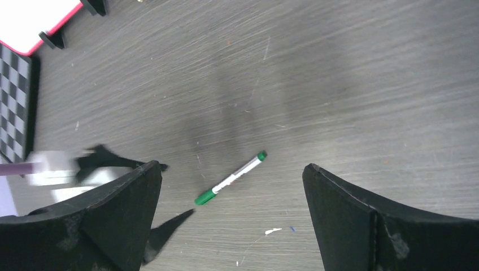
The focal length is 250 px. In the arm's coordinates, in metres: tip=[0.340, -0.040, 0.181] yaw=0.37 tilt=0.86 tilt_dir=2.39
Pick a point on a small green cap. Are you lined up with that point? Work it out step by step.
Small green cap: at (208, 195)
Spot straight below the gripper: (295, 137)
Gap right in the picture ≈ -0.126 m
Gap up in the picture ≈ -0.093 m
Picture right, in the arm's axes = (cos(yaw), sin(yaw)) = (cos(0.37), sin(0.37)) = (0.932, 0.362)
Picture up, in the arm's axes = (-sin(yaw), cos(yaw)) = (-0.362, 0.932)
Move = gap right × picture right + gap up × picture up = -0.126 × (0.932, 0.362) + (-0.093) × (-0.362, 0.932) = (-0.084, -0.132) m
Goal = tip + move = (0.340, -0.040) + (-0.084, -0.132) = (0.256, -0.172) m
Length of the move = √((-0.084)² + (-0.132)²) = 0.156 m
Lined up (within 0.02 m)? 0.156 ≥ 0.02, so no
